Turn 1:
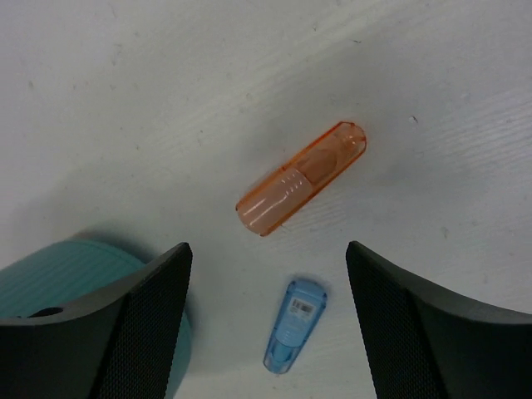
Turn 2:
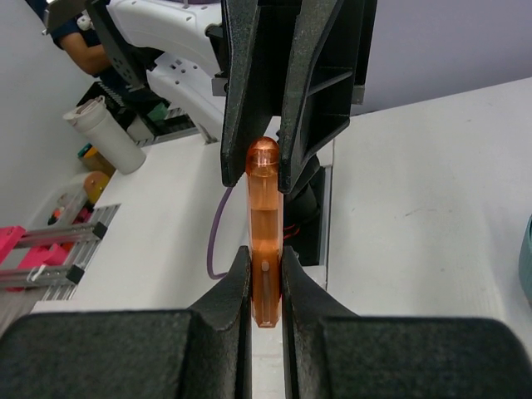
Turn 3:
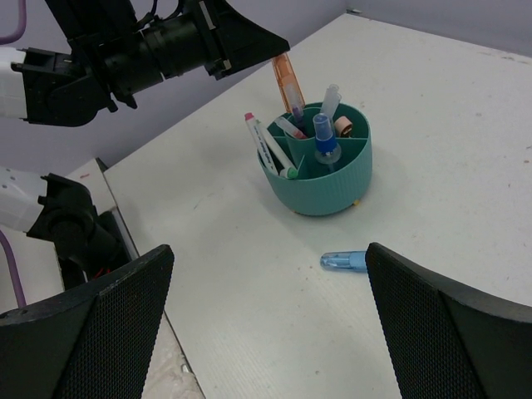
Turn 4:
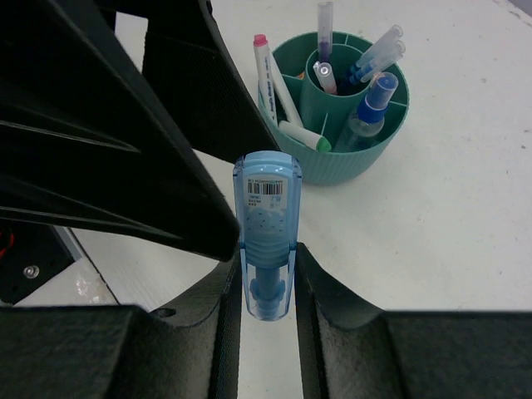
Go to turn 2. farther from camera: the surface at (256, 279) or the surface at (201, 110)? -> the surface at (201, 110)
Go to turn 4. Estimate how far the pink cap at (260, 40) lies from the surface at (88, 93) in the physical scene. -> 23.3 centimetres
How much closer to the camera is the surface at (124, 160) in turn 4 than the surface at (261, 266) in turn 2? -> 3.6 centimetres
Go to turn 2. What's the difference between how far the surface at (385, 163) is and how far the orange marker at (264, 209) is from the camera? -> 44.4 centimetres
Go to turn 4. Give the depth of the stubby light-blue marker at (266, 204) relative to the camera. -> 12.3 centimetres
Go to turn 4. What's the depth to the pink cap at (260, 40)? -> 27.5 centimetres
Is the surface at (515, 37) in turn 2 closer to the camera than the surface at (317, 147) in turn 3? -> no
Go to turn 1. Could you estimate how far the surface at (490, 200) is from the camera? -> 16.7 centimetres
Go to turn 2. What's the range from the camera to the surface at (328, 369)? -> 3.1 centimetres
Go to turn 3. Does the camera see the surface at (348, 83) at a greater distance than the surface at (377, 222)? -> yes
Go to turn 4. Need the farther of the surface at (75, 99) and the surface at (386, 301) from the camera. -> the surface at (386, 301)
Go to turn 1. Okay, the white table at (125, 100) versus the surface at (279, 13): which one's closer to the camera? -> the surface at (279, 13)
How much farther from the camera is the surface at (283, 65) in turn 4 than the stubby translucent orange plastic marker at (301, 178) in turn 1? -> 17.1 centimetres
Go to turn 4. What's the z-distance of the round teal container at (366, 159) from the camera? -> 31.2 centimetres
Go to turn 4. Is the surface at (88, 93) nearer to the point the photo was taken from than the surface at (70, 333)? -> no
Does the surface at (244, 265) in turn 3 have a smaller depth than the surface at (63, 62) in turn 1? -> no
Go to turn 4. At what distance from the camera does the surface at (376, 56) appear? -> 27.5 centimetres
